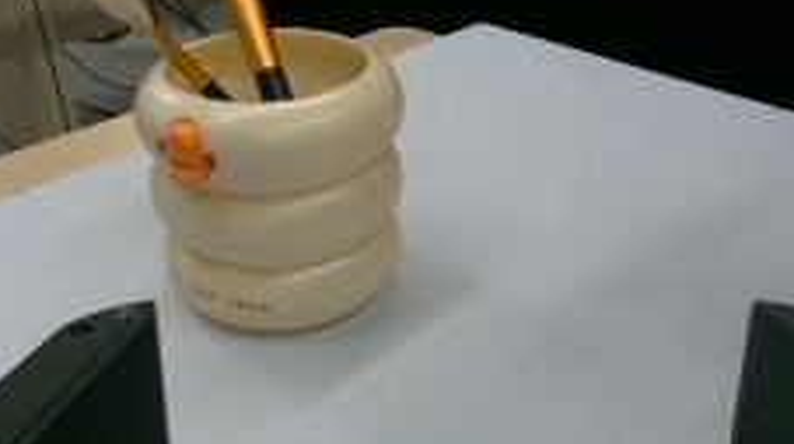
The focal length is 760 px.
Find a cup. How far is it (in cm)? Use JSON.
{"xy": [274, 176], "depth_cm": 26.1}
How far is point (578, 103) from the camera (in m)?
0.50
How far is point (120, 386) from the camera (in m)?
0.09
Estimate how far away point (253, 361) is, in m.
0.30
